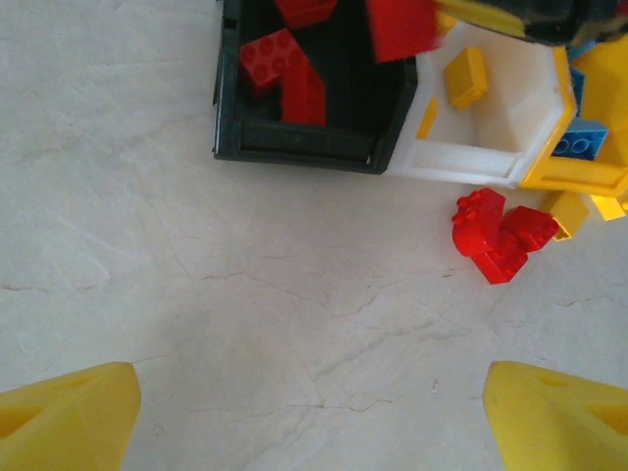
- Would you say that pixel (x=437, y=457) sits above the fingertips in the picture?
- no
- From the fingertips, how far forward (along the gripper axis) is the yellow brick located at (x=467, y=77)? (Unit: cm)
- 28.9 centimetres
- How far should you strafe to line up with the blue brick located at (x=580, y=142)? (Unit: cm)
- 23.5 centimetres right
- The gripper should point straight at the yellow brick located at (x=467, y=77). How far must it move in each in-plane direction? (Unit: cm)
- 13.8 centimetres right, then 5.2 centimetres up
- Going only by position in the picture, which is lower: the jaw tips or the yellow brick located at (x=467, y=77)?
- the jaw tips
